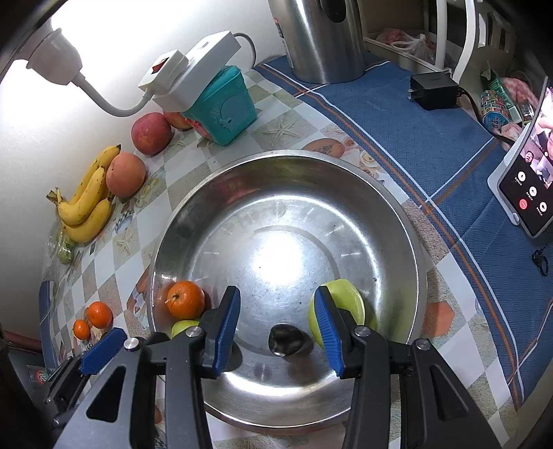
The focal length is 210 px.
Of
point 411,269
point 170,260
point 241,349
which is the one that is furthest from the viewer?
point 170,260

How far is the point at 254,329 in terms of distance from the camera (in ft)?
0.56

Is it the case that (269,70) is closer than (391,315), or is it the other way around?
(391,315)

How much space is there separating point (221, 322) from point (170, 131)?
35.0 cm

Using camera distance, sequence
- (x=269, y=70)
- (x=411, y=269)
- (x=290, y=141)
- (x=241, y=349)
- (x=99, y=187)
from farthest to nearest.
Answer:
1. (x=269, y=70)
2. (x=99, y=187)
3. (x=290, y=141)
4. (x=241, y=349)
5. (x=411, y=269)

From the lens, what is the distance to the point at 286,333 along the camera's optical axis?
0.14 m

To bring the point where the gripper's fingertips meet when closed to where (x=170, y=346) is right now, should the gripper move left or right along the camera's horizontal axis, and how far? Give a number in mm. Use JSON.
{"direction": "left", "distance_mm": 41}

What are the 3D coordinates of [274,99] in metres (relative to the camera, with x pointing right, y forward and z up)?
(-0.002, 0.265, 0.203)

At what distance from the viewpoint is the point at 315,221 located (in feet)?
0.61

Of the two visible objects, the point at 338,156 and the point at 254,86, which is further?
the point at 254,86

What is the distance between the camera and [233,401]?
0.14 m

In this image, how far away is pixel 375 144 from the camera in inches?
7.62

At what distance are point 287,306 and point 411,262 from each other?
103 millimetres

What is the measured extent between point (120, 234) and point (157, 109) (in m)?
0.25

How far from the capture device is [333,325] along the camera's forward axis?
0.08 metres

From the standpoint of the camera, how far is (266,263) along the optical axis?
186mm

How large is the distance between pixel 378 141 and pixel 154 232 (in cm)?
28.8

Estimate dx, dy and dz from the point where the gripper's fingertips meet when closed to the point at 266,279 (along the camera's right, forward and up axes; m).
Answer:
(-0.008, 0.052, 0.000)

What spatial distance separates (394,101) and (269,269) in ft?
0.88

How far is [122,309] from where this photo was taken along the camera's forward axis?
0.22m

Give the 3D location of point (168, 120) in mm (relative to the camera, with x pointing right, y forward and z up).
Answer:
(-176, 278, 194)

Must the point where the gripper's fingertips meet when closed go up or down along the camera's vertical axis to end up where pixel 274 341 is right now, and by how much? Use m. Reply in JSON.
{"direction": "down", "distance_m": 0.038}

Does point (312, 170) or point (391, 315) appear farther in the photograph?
point (312, 170)

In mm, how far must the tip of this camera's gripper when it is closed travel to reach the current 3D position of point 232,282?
73

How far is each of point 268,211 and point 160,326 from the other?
0.15 metres

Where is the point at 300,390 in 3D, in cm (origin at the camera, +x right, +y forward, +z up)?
(2.1, 13.9, -12.4)

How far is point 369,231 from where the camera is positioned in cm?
16.1
